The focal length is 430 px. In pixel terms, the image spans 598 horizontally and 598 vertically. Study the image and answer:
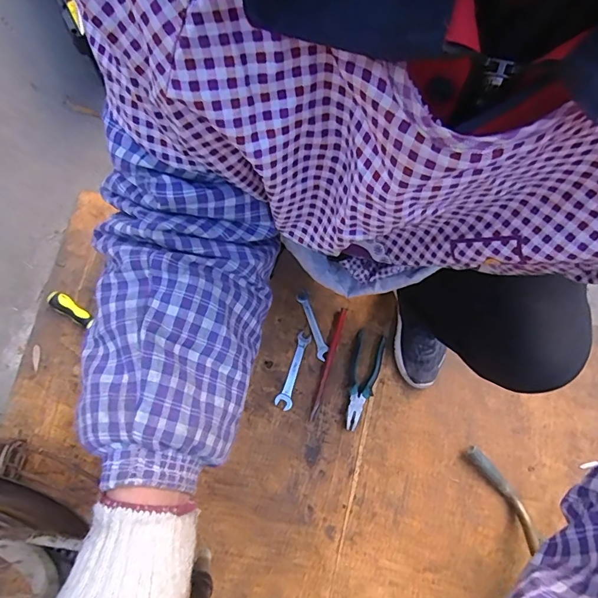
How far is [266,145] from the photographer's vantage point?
0.206 metres

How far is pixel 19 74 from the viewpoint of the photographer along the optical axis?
0.920 m

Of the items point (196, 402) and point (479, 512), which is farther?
point (479, 512)

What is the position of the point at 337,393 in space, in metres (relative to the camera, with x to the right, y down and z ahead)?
(0.077, 0.190, 0.870)

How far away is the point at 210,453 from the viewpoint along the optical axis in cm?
27.2

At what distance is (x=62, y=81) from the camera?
2.948 ft

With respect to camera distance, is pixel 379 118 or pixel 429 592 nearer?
pixel 379 118

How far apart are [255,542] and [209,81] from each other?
825 mm

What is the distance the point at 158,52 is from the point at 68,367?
29.74 inches

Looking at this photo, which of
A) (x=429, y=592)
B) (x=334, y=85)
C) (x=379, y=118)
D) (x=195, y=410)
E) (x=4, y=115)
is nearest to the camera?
(x=379, y=118)

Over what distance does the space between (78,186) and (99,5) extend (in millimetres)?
789

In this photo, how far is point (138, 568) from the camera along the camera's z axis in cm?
22.9

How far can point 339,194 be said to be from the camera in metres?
0.244

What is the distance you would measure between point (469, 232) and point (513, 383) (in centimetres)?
28.9

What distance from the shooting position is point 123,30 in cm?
18.7

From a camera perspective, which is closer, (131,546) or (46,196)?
(131,546)

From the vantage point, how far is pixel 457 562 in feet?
2.736

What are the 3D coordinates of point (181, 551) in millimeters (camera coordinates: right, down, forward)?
(-68, 146, 251)

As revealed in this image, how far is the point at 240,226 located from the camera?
1.021 feet

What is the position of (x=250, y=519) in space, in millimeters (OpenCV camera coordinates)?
(-90, 409, 804)

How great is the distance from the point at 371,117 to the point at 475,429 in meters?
0.848

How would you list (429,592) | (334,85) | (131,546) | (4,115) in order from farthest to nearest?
(4,115), (429,592), (131,546), (334,85)

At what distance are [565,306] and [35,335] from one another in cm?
84.7
